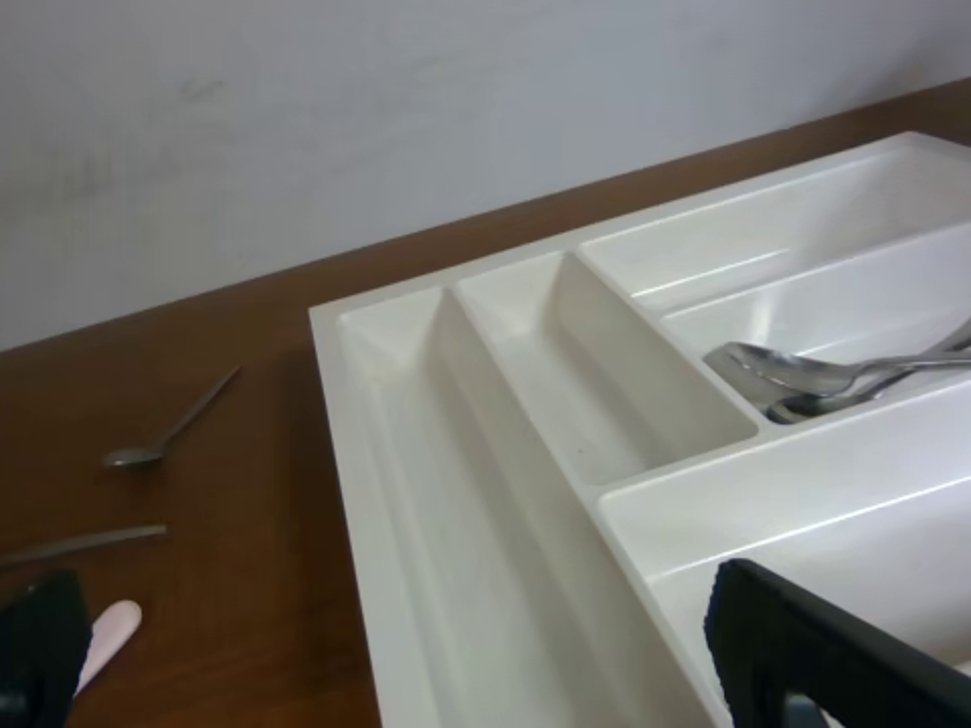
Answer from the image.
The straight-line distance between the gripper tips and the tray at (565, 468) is 18.4 cm.
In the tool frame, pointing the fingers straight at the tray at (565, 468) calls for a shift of 6.6 cm to the right and 8.2 cm down.
